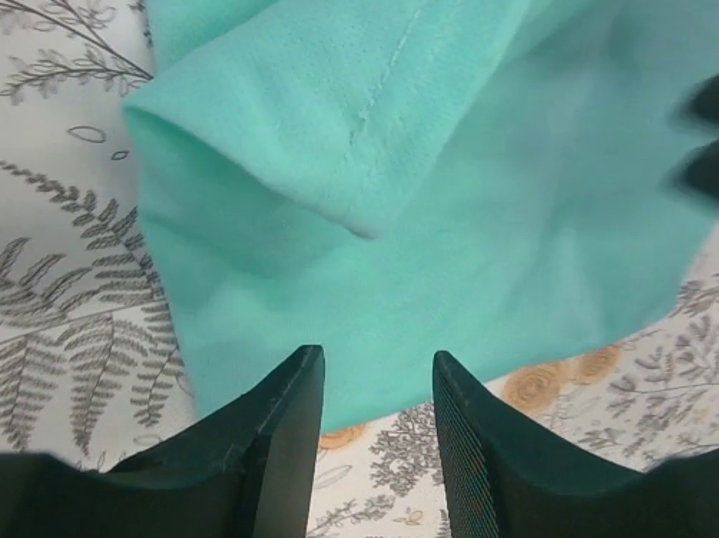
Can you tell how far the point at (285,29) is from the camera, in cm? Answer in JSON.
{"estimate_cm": 11.2}
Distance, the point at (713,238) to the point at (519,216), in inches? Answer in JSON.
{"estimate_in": 5.7}
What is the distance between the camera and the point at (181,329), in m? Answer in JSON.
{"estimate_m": 0.175}
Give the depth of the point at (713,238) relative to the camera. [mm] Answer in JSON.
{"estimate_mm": 283}
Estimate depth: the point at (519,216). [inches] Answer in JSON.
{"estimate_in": 8.2}
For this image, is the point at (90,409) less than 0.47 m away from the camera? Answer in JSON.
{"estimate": true}
